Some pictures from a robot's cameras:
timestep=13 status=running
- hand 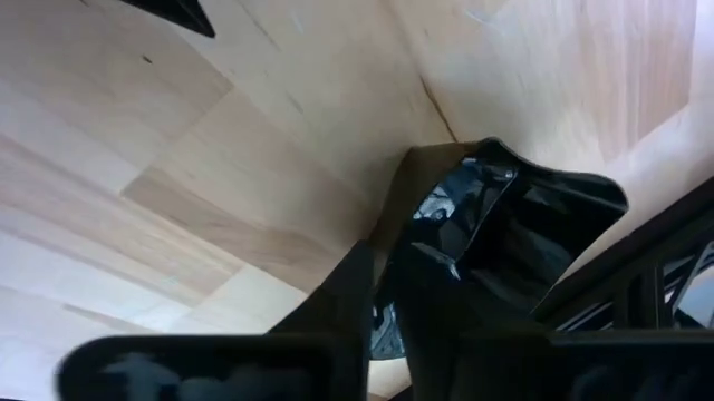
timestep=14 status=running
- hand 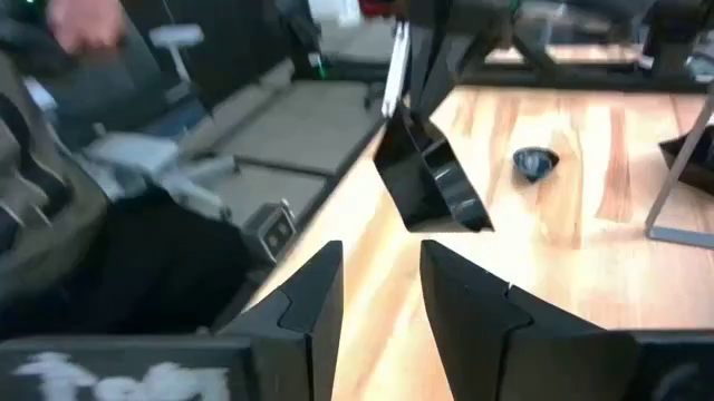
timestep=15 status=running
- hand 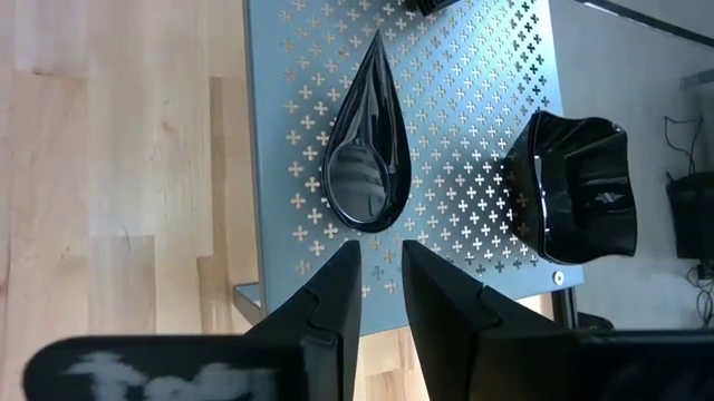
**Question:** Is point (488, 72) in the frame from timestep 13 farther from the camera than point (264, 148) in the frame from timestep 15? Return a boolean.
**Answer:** False

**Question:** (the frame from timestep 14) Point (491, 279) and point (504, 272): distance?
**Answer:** 27.8 centimeters

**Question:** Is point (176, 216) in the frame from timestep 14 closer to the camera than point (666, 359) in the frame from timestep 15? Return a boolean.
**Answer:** False

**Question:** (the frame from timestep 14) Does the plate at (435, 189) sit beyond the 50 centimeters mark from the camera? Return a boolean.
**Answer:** False

